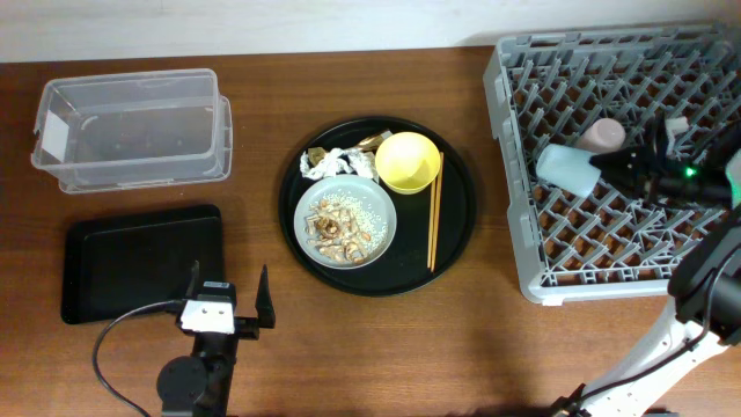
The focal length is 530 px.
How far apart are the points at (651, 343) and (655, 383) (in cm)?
5.0
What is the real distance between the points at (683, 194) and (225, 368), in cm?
68.4
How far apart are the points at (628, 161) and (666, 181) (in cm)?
7.7
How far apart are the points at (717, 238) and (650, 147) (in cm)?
27.8
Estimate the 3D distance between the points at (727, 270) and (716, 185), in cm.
25.3
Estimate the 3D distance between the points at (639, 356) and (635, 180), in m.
0.276
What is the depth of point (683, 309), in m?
0.564
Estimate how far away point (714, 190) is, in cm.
73.9
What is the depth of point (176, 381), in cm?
59.8
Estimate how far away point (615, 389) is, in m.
0.645
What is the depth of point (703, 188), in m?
0.754
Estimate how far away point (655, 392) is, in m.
0.621
